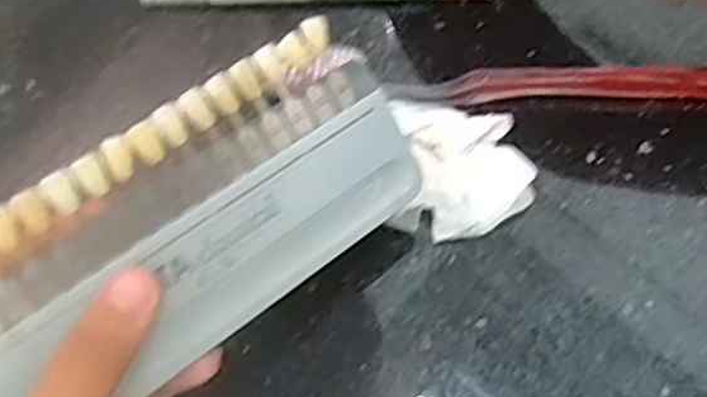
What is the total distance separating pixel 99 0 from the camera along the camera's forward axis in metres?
0.323

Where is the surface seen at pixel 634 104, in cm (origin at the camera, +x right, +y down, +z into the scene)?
(11.0, -3.7, 30.2)

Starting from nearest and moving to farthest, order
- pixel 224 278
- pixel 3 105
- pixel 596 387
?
pixel 224 278, pixel 596 387, pixel 3 105

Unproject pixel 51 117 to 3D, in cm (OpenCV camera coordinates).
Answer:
(-11.6, -3.1, 30.9)

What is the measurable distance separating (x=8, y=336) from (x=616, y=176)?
0.209 meters

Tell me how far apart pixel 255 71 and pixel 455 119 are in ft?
0.284

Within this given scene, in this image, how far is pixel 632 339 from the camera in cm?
26.6

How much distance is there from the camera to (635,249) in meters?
0.278

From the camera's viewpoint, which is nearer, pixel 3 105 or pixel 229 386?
pixel 229 386

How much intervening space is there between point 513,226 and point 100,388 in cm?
14.9

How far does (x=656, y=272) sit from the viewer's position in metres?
0.274

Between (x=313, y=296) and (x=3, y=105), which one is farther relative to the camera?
(x=3, y=105)

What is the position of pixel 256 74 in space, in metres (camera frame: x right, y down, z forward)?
(-0.028, -0.036, 0.232)

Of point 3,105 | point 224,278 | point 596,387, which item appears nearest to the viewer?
point 224,278

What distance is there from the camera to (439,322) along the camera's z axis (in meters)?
0.270

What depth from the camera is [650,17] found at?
310 millimetres

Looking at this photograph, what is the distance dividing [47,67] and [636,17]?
0.236 m

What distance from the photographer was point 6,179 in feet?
0.968

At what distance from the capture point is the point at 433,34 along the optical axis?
31.5 cm

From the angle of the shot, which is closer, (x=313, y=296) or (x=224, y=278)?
(x=224, y=278)

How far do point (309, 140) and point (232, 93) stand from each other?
2.9 cm

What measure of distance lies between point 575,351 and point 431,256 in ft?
0.194

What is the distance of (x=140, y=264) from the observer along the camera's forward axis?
22.2cm
